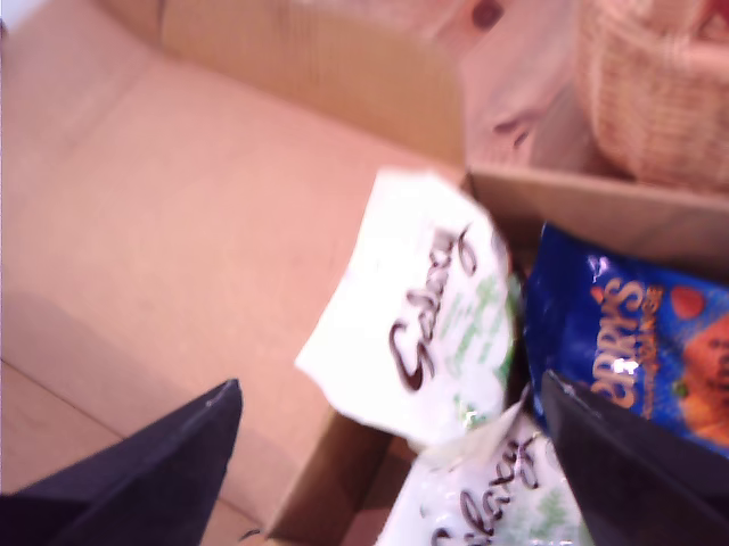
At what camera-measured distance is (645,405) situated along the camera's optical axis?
0.216 m

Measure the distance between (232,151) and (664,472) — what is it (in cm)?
23.0

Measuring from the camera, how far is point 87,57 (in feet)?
0.891

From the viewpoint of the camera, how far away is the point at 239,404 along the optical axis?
0.132 metres

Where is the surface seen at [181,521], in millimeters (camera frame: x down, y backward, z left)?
(48, -102, 38)

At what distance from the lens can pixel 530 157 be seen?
0.329 meters

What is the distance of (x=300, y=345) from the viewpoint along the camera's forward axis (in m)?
0.219

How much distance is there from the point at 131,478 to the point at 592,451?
88 mm

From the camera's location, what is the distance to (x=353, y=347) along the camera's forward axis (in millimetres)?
171

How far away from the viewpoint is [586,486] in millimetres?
110

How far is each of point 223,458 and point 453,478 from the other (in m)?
0.099

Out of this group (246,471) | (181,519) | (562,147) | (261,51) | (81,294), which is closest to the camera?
(181,519)

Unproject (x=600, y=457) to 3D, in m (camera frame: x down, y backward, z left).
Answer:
(0.036, -0.104, -0.046)

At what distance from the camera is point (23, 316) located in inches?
8.98

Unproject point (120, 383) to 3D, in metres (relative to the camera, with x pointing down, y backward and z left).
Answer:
(0.044, -0.216, 0.105)

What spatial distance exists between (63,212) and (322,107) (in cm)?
13.7

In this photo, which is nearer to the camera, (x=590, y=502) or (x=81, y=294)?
(x=590, y=502)

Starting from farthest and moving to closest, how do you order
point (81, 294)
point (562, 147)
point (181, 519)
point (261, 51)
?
point (562, 147) > point (261, 51) > point (81, 294) > point (181, 519)

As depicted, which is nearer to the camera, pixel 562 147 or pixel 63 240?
pixel 63 240

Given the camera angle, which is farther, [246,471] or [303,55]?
[303,55]

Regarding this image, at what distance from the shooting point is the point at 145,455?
3.64 inches

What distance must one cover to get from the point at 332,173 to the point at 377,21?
0.070 metres

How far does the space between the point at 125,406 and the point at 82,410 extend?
16 mm
